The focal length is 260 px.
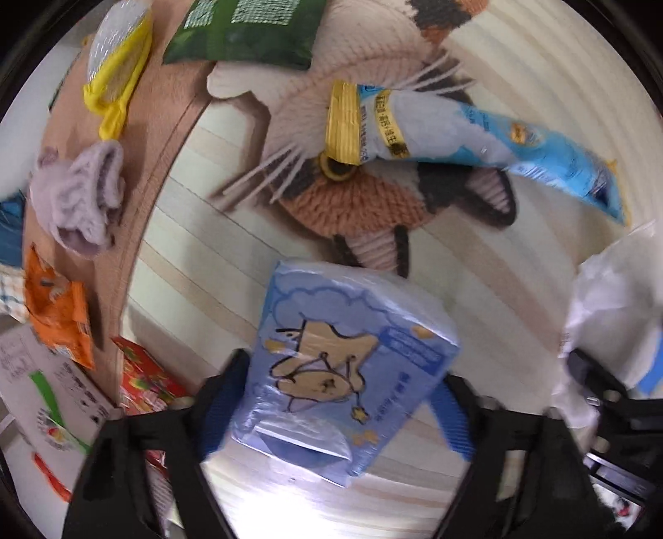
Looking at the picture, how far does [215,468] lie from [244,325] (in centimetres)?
15.4

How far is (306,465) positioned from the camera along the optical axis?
0.090 metres

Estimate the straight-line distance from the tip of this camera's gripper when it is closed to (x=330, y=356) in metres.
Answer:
0.057

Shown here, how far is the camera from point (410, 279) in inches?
3.70

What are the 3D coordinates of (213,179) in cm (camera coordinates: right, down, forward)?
(-4.8, -4.1, 8.9)

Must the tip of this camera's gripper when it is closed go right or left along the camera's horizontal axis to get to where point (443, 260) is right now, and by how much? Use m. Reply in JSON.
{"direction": "right", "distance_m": 0.043}

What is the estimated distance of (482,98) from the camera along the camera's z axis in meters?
0.070

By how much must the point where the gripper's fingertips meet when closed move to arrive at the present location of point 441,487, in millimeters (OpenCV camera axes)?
(88, 131, 9)

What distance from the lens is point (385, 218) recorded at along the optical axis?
3.49 inches

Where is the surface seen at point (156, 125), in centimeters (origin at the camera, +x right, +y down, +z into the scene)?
(-8.4, -7.5, 8.2)

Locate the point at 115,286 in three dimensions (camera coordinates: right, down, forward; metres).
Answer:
(-0.127, 0.003, 0.108)

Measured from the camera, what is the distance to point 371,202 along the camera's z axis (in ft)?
0.287

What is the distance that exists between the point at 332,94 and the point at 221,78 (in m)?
0.052

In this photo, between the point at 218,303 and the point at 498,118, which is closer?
the point at 498,118

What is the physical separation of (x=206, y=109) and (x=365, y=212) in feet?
0.269

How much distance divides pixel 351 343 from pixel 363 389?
0.057ft

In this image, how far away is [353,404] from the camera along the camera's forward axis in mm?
78

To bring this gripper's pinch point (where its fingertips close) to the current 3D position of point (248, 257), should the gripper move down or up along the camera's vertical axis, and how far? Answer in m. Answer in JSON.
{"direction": "up", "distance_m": 0.044}

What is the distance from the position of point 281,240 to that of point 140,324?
101 mm

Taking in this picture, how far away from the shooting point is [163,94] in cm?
7.7

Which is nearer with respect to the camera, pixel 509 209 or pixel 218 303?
pixel 509 209

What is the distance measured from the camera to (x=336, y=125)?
0.075 meters

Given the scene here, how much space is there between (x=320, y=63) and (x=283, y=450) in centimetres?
15.8

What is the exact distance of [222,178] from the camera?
8.9 centimetres
